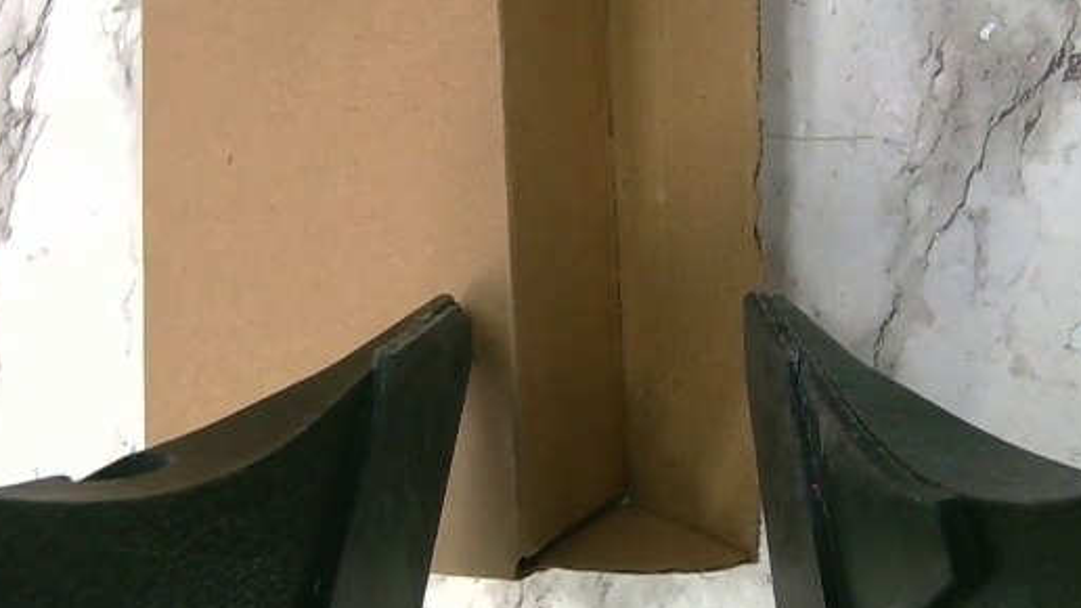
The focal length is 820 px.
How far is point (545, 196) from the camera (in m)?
0.16
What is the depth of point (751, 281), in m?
0.17
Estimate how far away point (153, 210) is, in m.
0.17
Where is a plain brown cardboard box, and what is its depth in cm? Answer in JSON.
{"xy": [455, 47], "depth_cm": 15.3}
